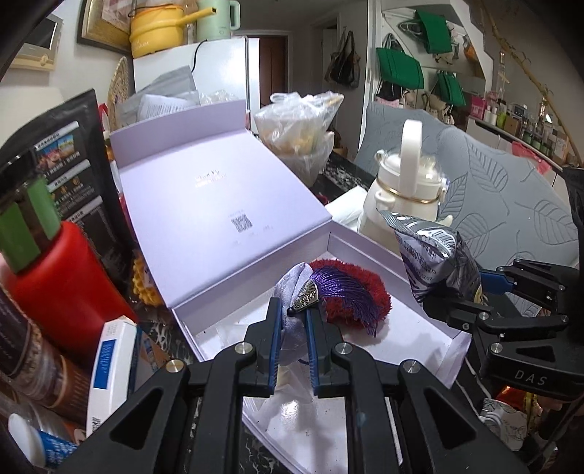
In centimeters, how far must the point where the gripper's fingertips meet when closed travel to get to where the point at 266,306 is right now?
12.4

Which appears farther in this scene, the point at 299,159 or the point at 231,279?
the point at 299,159

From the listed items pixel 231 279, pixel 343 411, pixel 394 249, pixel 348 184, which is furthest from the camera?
pixel 348 184

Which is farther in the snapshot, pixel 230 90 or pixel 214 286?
pixel 230 90

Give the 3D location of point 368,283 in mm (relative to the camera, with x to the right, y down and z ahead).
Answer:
(79, 37, 217)

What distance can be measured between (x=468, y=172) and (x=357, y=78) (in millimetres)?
1779

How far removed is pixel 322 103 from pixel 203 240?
0.34 meters

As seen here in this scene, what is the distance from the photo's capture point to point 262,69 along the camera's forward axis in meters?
2.76

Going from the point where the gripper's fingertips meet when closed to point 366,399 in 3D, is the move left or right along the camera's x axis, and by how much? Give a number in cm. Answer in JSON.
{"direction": "right", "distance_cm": 2.2}

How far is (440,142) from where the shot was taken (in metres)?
0.40

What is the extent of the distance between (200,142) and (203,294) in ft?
0.77

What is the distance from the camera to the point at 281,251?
0.25 m

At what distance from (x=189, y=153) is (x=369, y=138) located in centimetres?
78.5

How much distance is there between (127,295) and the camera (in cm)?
23.1

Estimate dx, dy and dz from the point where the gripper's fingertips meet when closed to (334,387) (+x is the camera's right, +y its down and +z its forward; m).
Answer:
(0.015, 0.012, -0.068)

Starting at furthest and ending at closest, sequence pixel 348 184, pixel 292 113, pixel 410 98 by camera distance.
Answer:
pixel 410 98
pixel 348 184
pixel 292 113

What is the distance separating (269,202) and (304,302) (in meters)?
0.18

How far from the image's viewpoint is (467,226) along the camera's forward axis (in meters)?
0.38

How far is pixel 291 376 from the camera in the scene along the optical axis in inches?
7.08

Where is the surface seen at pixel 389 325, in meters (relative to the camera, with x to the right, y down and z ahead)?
(0.112, 0.090, 0.226)

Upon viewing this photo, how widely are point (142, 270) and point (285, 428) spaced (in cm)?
23.4

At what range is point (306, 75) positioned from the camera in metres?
2.49

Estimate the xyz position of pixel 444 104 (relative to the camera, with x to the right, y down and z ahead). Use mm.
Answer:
(1580, -1462, 1547)

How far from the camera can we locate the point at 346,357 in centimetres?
7.2

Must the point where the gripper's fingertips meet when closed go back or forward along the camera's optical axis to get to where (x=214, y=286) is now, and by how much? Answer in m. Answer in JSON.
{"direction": "forward", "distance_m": 0.071}

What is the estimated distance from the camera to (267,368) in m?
0.07

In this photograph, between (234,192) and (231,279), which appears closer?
(231,279)
